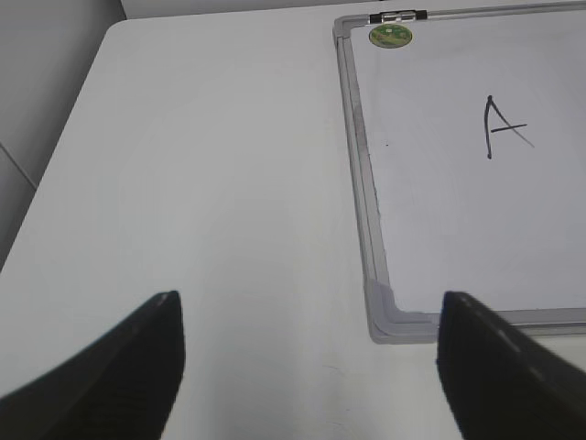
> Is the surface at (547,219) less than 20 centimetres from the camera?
no
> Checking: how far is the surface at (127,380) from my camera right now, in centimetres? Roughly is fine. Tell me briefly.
Looking through the camera, the surface at (127,380) is about 9 centimetres away.
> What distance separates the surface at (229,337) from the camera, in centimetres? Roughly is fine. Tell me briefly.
The camera is separated from the surface at (229,337) by 36 centimetres.
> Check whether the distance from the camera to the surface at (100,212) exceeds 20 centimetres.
yes
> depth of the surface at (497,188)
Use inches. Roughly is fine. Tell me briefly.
The distance between the lens and the surface at (497,188) is 17 inches.
